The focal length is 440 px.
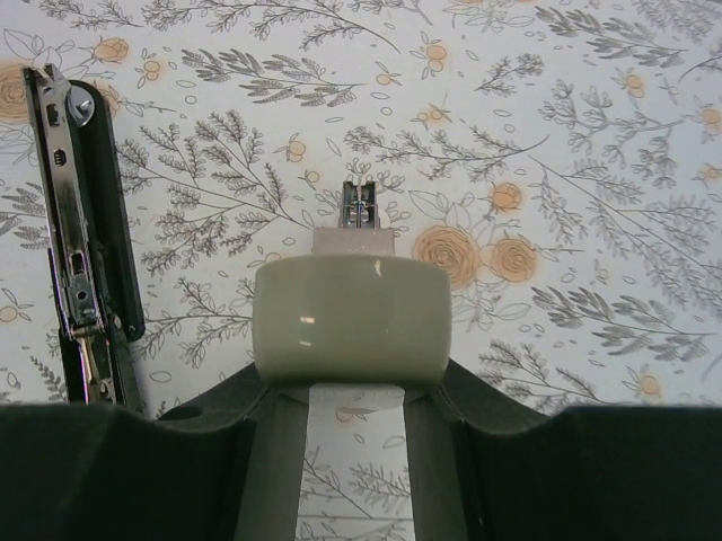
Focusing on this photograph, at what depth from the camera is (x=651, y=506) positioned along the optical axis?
0.030m

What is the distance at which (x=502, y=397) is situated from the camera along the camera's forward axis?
3.40 inches

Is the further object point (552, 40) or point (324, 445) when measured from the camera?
point (552, 40)

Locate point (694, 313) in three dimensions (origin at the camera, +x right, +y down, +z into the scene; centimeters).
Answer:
(20.0, 2.3, 26.4)

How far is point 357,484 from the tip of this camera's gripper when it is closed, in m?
0.111

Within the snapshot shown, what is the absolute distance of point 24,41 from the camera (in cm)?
25.7

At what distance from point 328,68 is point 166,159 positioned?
0.372ft

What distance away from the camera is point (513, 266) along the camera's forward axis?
0.845 ft

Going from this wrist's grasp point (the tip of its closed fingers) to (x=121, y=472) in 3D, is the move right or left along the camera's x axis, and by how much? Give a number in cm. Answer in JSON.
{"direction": "left", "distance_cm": 1.9}

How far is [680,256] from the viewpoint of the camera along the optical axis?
10.70 inches

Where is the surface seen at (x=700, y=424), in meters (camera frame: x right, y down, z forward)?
(0.026, 0.011, 0.033)

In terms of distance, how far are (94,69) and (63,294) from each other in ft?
0.477

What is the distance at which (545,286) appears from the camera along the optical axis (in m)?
0.257

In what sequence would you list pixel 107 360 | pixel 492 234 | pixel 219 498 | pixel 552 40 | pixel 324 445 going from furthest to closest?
1. pixel 552 40
2. pixel 492 234
3. pixel 324 445
4. pixel 107 360
5. pixel 219 498

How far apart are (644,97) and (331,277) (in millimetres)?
314

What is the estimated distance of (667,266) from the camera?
0.269 metres

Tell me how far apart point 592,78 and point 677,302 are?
0.516 ft

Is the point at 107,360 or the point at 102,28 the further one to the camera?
the point at 102,28

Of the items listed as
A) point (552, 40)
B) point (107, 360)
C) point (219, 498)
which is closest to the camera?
point (219, 498)

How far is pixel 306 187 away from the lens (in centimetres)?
25.5

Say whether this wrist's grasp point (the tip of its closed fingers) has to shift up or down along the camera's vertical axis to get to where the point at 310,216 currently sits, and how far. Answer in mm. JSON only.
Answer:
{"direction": "up", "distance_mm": 52}

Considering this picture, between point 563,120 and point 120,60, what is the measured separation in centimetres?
27.8

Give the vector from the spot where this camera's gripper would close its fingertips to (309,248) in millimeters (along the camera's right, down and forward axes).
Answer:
(-27, -34, 97)

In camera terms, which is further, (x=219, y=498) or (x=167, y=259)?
(x=167, y=259)

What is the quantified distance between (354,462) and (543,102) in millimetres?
250

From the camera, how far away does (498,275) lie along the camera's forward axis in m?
0.255

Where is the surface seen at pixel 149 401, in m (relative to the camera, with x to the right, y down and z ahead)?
(-0.105, 0.063, 0.218)
